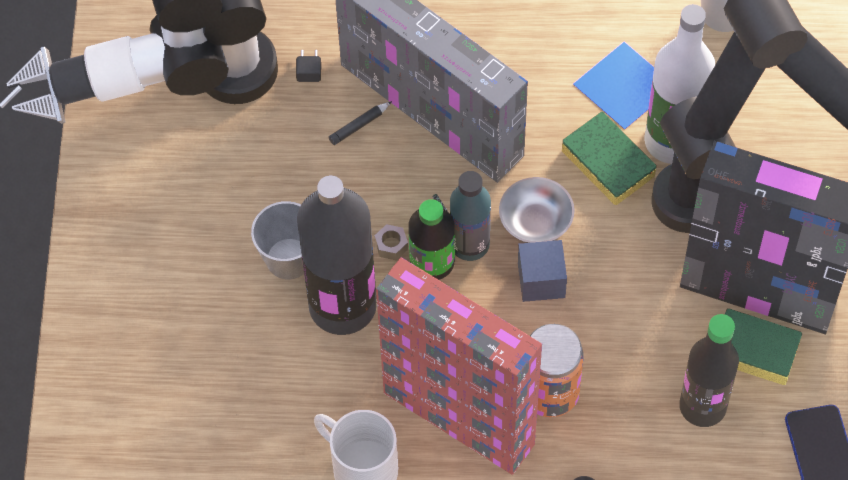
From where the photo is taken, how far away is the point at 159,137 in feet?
9.990

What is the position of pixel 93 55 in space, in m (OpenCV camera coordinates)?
(-0.428, -0.239, 2.939)

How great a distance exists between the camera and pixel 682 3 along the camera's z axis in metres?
3.132

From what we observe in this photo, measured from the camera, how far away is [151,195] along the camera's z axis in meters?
3.004

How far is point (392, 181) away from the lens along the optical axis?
3.008m

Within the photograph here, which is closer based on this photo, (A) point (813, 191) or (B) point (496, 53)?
(A) point (813, 191)

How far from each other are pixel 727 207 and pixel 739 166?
0.057 metres

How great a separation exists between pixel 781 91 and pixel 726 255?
0.352 meters

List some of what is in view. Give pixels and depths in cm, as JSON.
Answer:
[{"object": "bottle", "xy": [432, 239], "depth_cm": 284.8}, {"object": "sponge", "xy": [764, 346], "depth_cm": 285.3}]

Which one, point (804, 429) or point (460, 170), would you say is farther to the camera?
point (460, 170)

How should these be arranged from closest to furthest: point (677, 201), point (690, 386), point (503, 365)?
point (503, 365)
point (690, 386)
point (677, 201)

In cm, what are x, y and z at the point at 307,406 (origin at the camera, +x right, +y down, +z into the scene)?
(-14.7, 21.0, 285.9)

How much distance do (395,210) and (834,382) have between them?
1.998 feet

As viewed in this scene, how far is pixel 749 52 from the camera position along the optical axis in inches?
103.53

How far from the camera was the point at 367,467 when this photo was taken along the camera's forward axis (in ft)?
9.236

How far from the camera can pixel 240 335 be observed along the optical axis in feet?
9.536

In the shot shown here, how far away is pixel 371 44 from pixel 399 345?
470 millimetres

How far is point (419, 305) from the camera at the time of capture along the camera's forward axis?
2.591m
